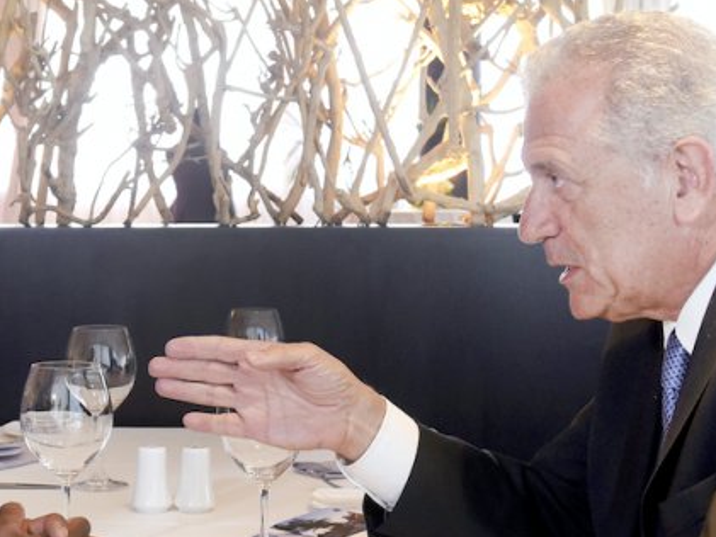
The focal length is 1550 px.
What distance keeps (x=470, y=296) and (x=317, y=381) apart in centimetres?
155

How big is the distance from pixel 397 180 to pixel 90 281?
2.35 ft

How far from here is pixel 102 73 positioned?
3.43 meters

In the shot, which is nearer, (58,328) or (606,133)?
(606,133)

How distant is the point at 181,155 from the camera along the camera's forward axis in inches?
136

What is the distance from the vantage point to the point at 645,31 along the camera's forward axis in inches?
71.4

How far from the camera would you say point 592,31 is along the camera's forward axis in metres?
1.84

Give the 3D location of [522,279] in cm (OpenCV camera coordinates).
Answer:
(35, 3, 342)

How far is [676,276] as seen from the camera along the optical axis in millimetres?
1852

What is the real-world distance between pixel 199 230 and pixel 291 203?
22 centimetres

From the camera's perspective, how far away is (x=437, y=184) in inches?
146

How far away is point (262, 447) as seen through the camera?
1817 mm

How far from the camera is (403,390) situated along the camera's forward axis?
3.43 metres

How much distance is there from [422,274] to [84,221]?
2.51 ft

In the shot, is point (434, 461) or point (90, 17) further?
point (90, 17)

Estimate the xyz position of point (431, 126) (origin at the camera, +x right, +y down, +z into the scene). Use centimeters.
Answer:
(16, -31, 343)

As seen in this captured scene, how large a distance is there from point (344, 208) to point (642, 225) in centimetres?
175

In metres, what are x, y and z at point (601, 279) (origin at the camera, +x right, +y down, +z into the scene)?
(0.28, 0.01, 1.87)

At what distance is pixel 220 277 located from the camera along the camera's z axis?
3.40 metres

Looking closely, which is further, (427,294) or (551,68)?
(427,294)

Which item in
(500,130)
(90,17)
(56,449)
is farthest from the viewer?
(500,130)

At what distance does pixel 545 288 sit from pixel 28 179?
117cm

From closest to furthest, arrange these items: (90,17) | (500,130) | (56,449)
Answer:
(56,449) → (90,17) → (500,130)
